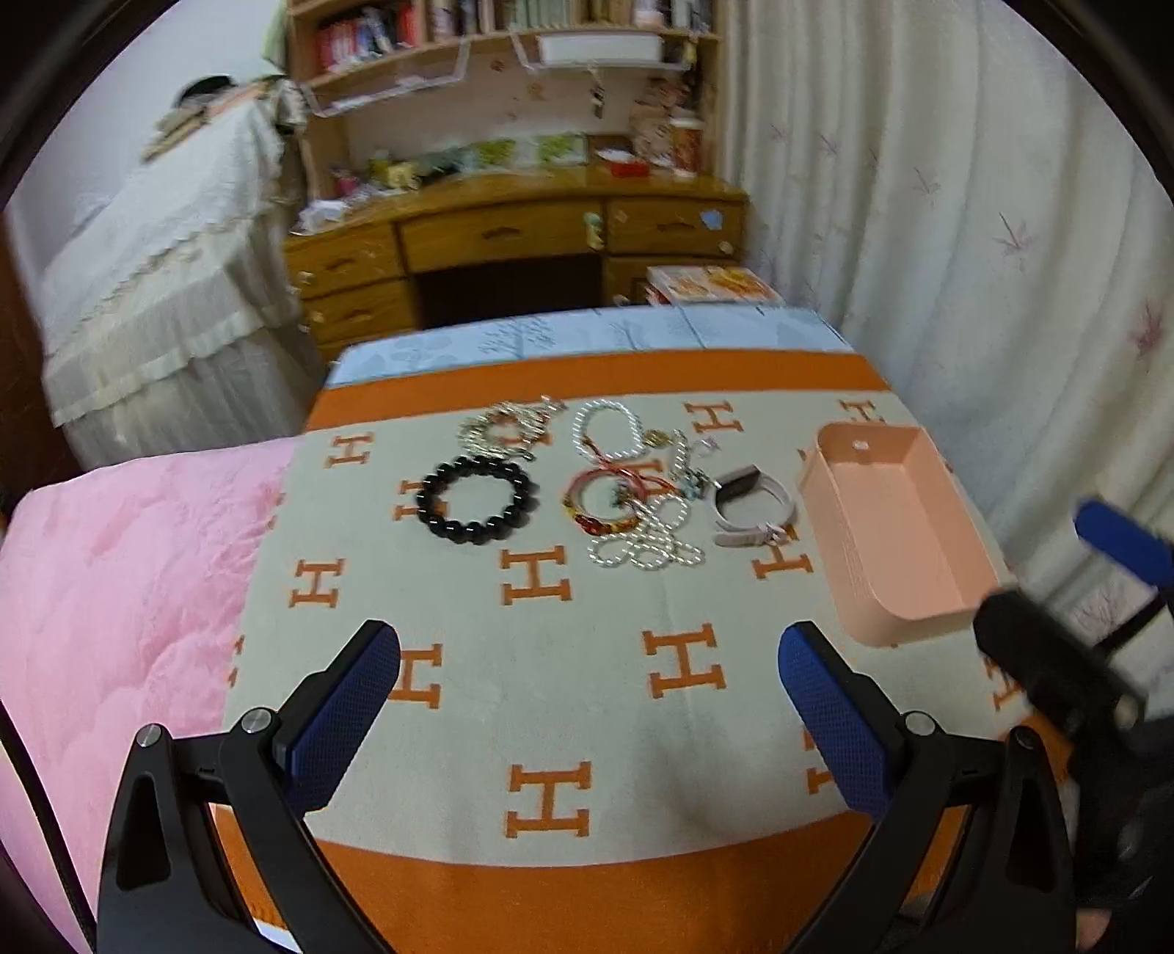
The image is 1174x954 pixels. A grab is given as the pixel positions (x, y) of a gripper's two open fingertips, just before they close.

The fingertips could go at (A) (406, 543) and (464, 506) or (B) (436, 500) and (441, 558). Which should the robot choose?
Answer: A

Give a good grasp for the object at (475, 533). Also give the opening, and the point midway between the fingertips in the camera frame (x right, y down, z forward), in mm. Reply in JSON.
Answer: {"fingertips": [[428, 545], [446, 461]], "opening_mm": 88, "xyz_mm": [-117, 2, 347]}

